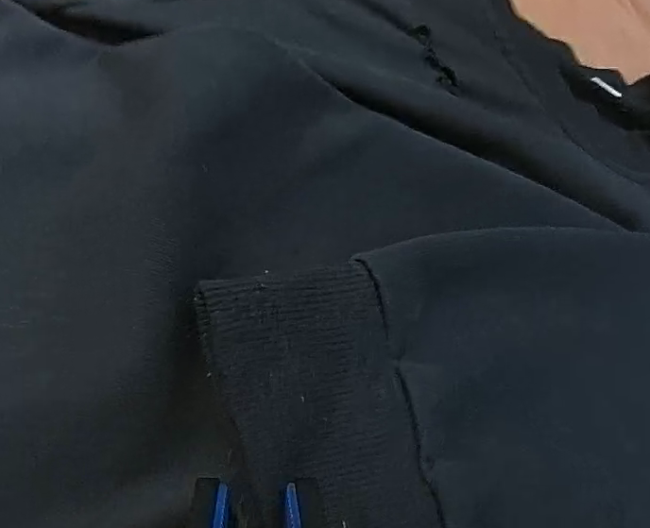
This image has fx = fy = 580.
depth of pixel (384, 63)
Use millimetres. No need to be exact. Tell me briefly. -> About 225 mm.
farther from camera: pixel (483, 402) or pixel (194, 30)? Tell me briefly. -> The farther one is pixel (194, 30).
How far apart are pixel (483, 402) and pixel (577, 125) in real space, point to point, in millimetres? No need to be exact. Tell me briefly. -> ~176 mm
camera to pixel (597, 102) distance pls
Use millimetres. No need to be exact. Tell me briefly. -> Pixel (597, 102) sits about 280 mm away.
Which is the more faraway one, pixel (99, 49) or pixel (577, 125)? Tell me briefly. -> Pixel (577, 125) is more distant.
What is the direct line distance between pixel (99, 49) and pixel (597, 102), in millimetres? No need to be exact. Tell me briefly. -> It's about 244 mm.
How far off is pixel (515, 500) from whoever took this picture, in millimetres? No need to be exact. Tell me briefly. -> 142 mm.
